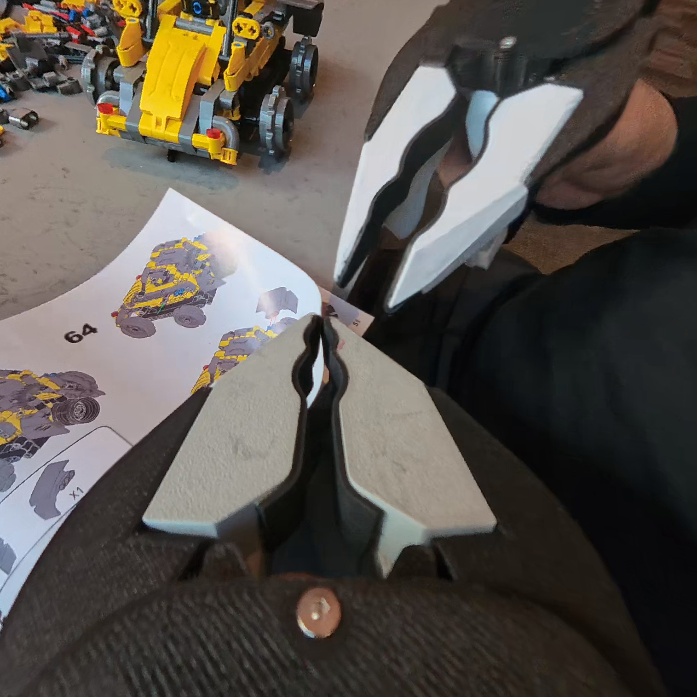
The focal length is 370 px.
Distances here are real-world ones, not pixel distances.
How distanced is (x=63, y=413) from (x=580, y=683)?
164mm

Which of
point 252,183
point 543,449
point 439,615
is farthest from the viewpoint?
point 252,183

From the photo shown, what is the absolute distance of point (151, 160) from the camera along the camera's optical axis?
234 mm

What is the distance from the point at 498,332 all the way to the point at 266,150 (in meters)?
0.208

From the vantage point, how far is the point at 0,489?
11.8cm

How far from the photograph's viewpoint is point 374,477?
73 millimetres

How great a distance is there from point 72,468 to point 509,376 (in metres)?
0.226

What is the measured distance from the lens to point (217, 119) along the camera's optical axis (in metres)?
0.213

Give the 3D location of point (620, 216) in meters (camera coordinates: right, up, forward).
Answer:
(0.190, 0.093, 0.278)

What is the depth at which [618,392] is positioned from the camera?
0.176 metres

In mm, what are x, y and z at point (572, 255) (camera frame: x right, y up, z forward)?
(755, 317, 1325)

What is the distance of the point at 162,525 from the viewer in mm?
62

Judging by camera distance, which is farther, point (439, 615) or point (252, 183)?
point (252, 183)

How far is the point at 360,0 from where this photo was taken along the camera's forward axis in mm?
423

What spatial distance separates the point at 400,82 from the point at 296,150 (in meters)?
0.116

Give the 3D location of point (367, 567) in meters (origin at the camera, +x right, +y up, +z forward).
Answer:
(0.007, -0.085, 0.143)

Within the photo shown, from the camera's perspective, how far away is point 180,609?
4.8 cm

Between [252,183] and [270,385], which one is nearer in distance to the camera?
[270,385]

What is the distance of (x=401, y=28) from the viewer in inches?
15.81

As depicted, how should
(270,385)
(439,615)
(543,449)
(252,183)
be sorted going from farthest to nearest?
(252,183), (543,449), (270,385), (439,615)

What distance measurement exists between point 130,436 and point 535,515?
5.29 inches

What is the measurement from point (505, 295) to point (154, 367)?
290mm
